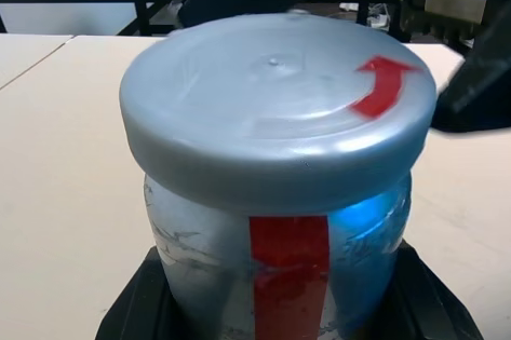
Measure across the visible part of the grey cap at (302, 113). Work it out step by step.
True span ≈ 5.3 cm
Edges: (122, 113), (431, 113)
Span in the image = 431 − 122 = 309 px
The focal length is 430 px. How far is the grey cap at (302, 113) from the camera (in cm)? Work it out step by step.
Distance = focal length × true span ÷ span in the image = 430 × 5.3 ÷ 309 = 7.4 cm
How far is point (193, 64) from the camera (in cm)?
8.1
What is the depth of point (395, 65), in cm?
7.9
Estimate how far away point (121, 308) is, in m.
0.10
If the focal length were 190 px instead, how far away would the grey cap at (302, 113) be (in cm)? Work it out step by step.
Distance = focal length × true span ÷ span in the image = 190 × 5.3 ÷ 309 = 3.3 cm
